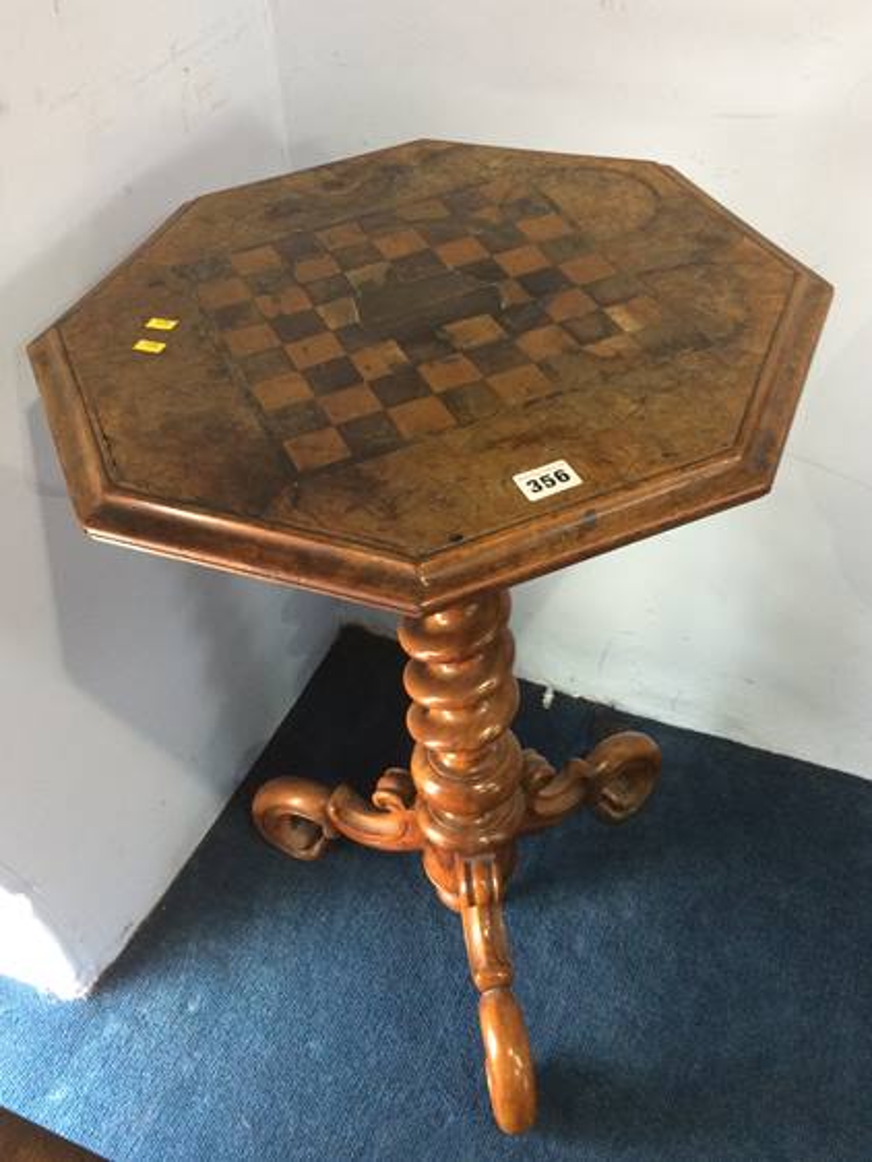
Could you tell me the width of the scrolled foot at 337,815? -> 0.07 meters wide.
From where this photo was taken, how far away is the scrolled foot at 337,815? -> 1.64 meters from the camera.
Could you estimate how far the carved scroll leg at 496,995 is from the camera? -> About 1.50 meters.
